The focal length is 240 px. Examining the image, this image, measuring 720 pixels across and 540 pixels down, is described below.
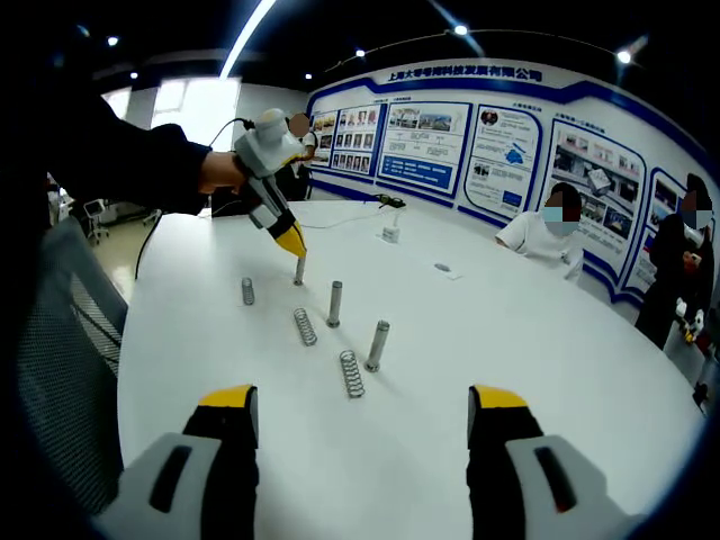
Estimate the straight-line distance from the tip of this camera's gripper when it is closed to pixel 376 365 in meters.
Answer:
0.104

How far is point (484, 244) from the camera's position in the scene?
0.822 metres

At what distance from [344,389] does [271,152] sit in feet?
0.878

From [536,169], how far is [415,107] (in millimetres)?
1543

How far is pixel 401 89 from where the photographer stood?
224.3 centimetres

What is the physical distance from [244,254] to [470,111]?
243.0 cm

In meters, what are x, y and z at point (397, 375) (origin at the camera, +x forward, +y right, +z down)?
(0.227, 0.035, 0.099)

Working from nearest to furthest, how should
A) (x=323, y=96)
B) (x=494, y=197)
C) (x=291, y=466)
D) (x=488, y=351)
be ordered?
1. (x=291, y=466)
2. (x=488, y=351)
3. (x=494, y=197)
4. (x=323, y=96)

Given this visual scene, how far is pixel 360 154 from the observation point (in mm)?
3034

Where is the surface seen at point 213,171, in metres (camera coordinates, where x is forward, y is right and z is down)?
(0.226, -0.184, -0.131)

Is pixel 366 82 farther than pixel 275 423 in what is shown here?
Yes

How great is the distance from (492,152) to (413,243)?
6.009 feet

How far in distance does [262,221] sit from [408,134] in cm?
271.9

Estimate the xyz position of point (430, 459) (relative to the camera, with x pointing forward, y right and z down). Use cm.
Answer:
(14.3, 5.3, 14.5)

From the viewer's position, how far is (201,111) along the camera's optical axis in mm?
2691

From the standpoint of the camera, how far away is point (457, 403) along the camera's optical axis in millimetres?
199

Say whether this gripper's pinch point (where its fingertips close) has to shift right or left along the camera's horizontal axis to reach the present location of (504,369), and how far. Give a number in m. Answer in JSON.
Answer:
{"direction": "right", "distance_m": 0.175}

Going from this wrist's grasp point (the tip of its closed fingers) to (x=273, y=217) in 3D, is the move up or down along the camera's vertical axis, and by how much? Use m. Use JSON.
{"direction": "up", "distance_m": 0.136}

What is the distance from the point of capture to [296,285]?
13.76 inches

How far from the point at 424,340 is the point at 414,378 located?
0.068 metres

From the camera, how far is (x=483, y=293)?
43.5cm

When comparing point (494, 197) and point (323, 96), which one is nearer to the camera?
point (494, 197)

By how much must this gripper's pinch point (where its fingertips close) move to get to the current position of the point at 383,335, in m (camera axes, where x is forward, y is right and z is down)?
(0.081, 0.013, -0.010)

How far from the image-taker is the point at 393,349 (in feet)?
0.856

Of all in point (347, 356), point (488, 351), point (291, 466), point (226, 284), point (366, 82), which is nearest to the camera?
point (291, 466)

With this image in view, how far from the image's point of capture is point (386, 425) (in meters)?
0.172
